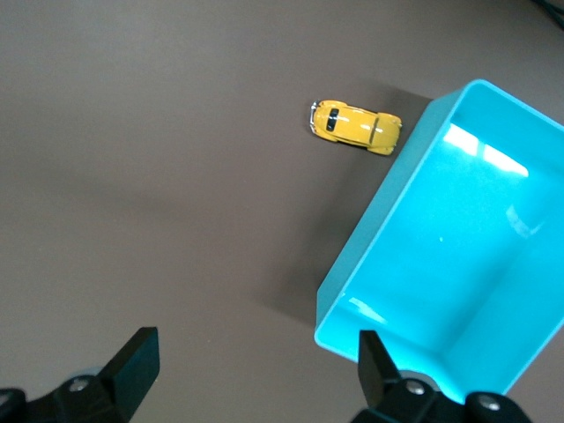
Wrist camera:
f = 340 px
**Question:** If the hand sits mid-frame, which side of it, right or left, has more room to spare because of the bin located at column 493, row 291?
**Answer:** left

**Question:** If the camera rolled a full turn around its lens axis, which side of the image would the bin located at column 493, row 291 be on, left or right?
**Answer:** right

